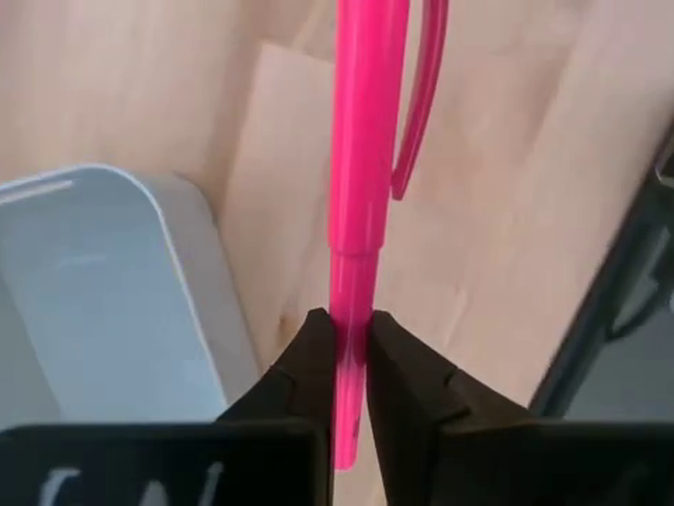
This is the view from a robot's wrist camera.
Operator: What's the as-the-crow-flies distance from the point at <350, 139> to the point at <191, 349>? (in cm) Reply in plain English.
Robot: It's about 21.5 centimetres.
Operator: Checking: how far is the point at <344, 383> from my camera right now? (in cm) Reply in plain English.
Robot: 10.1 centimetres or so.
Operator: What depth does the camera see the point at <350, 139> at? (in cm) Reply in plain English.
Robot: About 7.7 centimetres from the camera.
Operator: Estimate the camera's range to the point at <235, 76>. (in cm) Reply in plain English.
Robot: Close to 21.9 centimetres.
